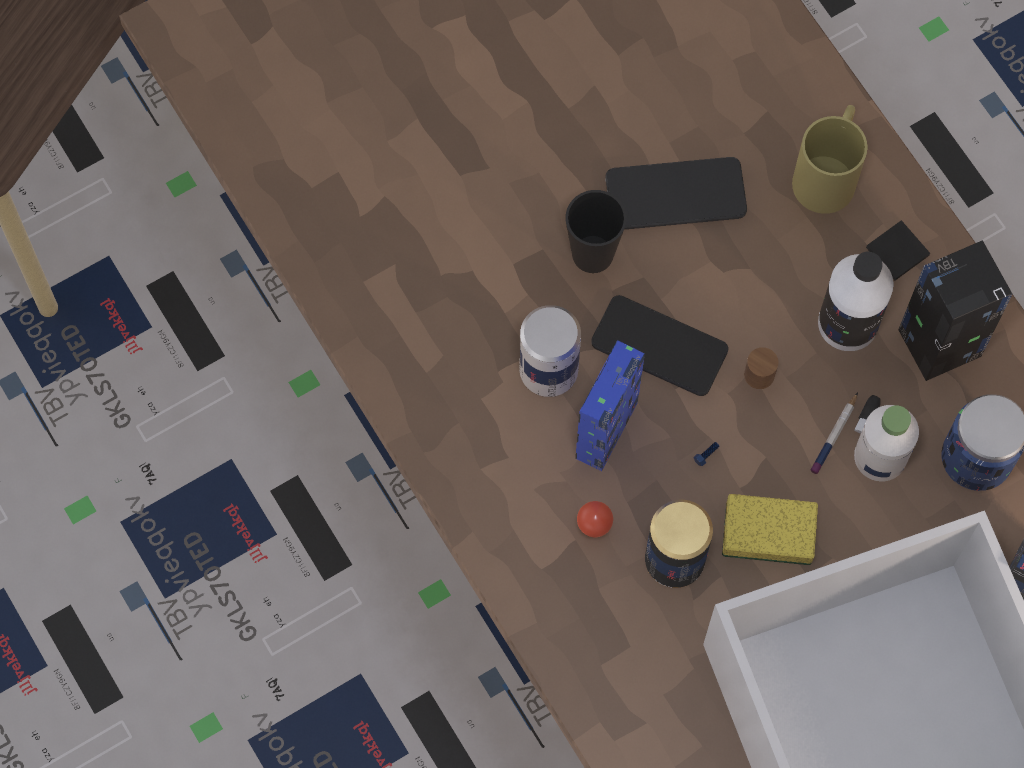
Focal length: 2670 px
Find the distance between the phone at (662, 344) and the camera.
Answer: 10 feet.
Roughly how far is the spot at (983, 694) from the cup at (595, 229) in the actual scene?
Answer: 2 feet.
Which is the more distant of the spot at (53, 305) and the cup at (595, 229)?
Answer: The spot at (53, 305).
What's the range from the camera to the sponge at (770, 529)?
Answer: 10 feet.
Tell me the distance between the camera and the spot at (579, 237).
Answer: 10 feet.
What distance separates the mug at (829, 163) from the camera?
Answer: 10 feet.
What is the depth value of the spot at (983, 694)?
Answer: 9 feet.
